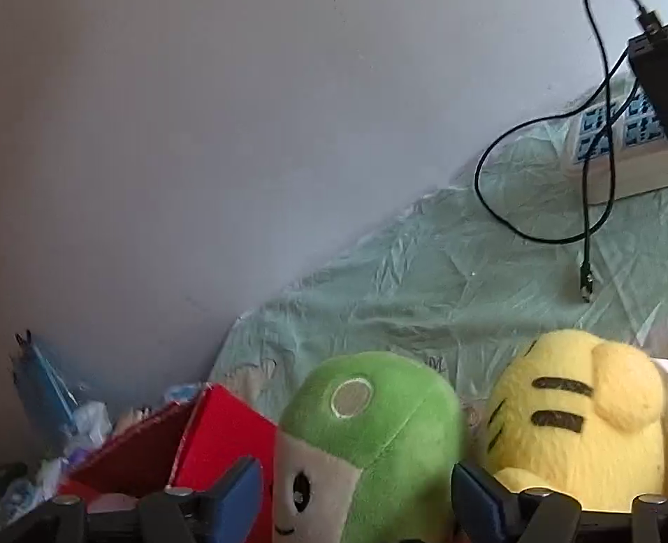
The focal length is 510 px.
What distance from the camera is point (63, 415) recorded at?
39.43 inches

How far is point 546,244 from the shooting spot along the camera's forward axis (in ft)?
1.442

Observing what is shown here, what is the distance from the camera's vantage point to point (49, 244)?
0.812 m

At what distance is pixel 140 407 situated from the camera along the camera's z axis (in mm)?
1053

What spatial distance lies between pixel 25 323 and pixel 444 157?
2.981 ft

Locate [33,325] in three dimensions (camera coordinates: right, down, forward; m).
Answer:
(-0.639, 0.094, 0.969)

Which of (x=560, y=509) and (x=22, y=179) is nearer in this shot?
(x=560, y=509)

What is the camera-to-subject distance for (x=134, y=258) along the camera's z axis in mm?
797

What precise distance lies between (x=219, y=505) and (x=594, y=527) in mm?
72

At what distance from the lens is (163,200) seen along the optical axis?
71.2 centimetres

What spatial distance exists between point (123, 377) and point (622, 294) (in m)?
0.957

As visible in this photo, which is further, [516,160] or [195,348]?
[195,348]

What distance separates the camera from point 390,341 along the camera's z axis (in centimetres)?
51.8

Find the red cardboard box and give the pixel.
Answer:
(199,446)

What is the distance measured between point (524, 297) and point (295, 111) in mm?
342

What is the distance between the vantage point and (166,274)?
80.3 cm

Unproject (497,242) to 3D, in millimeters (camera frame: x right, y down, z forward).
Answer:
(161, -32, 498)

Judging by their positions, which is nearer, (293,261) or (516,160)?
(516,160)
